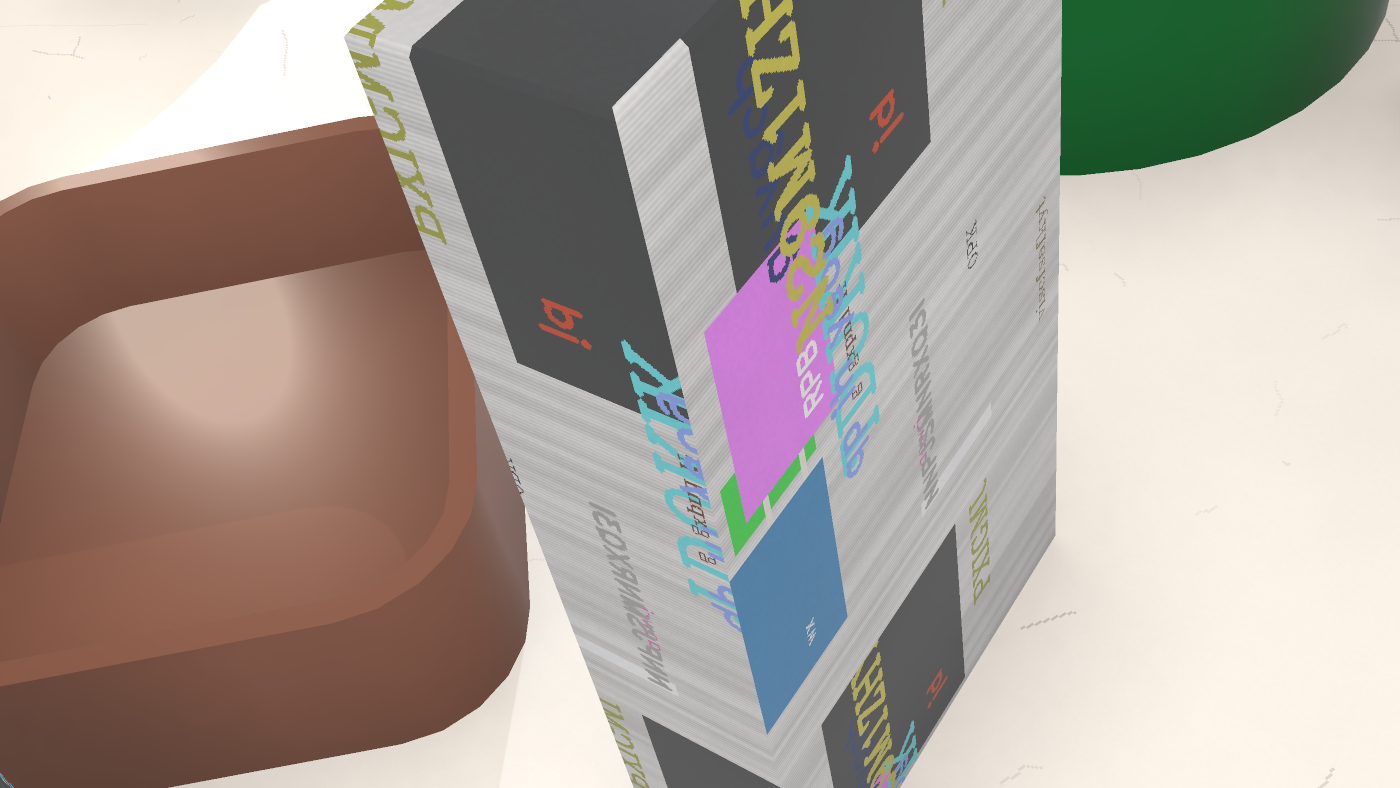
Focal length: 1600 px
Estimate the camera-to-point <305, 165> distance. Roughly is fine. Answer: 15 in
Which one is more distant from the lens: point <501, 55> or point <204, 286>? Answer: point <204, 286>
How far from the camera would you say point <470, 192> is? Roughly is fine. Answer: 6 in
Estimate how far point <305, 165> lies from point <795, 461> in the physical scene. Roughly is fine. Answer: 8 in
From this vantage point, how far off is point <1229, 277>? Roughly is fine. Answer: 14 in
